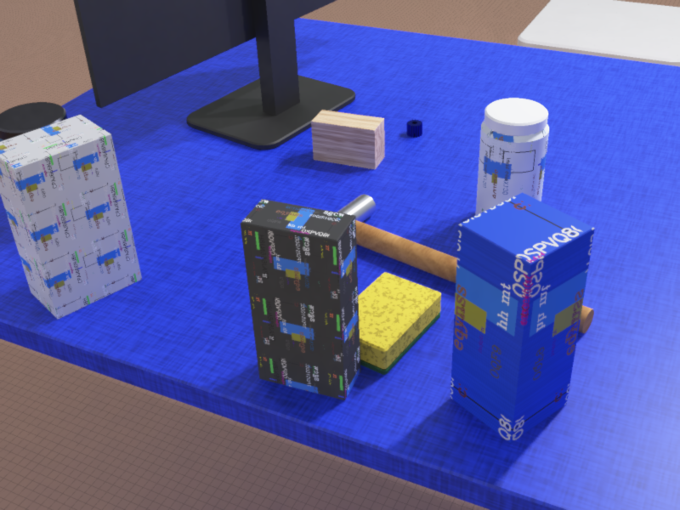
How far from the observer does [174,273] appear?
0.912m

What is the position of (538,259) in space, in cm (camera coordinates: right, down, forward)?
(14.1, 0.3, 59.4)

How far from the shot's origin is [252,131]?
117.1 centimetres

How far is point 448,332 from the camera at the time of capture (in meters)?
0.812

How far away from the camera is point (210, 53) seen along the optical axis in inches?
43.34

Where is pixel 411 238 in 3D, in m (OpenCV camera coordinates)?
(0.082, -0.019, 0.951)

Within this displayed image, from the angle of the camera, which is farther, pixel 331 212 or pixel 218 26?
pixel 218 26

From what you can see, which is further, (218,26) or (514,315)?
(218,26)

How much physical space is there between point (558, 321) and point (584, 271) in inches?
1.72

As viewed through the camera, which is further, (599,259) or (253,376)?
(599,259)

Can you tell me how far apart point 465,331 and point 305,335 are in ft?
0.444

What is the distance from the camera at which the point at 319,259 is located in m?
0.662

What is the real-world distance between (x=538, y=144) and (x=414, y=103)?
39.5cm

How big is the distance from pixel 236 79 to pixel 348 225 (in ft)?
2.481

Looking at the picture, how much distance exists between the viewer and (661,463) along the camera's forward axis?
669 millimetres

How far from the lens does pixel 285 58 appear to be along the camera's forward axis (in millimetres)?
1185

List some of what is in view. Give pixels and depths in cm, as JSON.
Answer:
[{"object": "gear", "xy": [414, 128], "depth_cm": 115.0}, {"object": "block", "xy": [348, 138], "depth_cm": 107.7}]

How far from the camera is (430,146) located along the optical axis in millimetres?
1134
